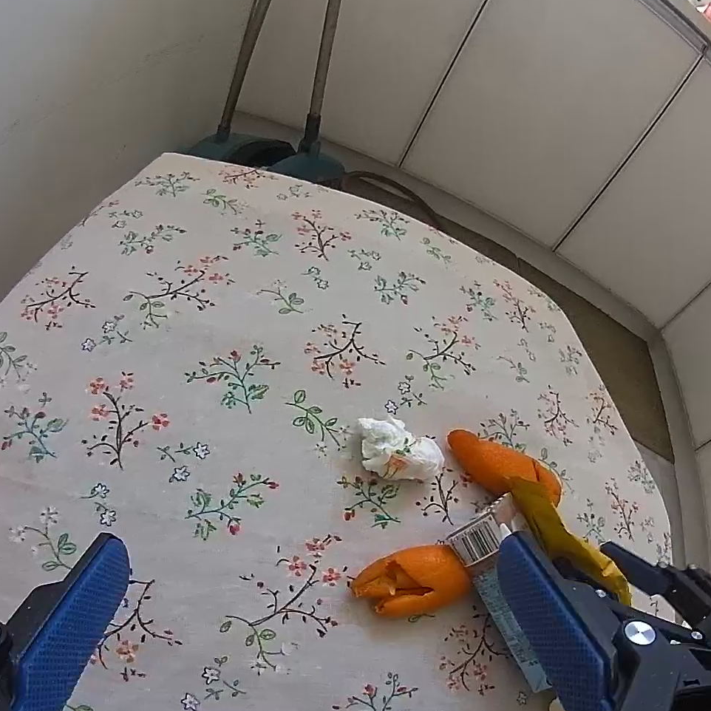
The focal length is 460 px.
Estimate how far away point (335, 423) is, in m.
0.29
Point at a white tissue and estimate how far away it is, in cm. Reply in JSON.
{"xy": [391, 451], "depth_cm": 25.1}
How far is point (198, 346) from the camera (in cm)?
28.2
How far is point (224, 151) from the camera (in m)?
0.70
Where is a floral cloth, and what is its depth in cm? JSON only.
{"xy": [169, 385], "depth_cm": 26.5}
